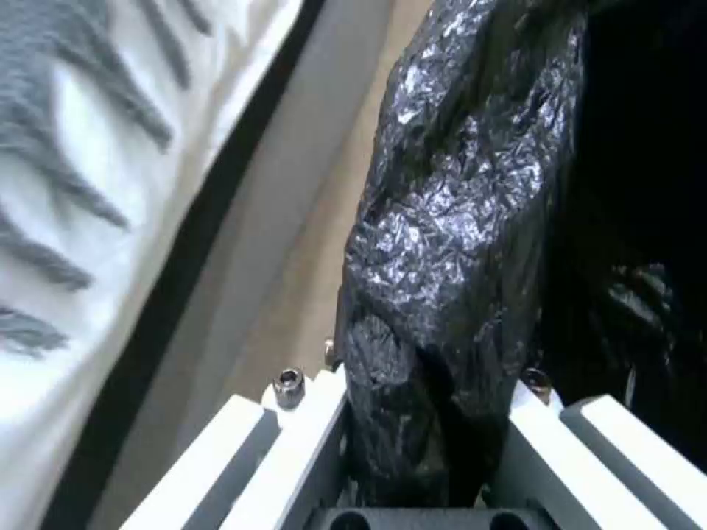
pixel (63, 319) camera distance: 26.3 cm
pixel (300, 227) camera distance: 71.1 cm
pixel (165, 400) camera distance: 50.4 cm
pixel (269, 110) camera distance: 55.9 cm
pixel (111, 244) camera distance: 29.3 cm
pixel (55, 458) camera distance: 27.7 cm
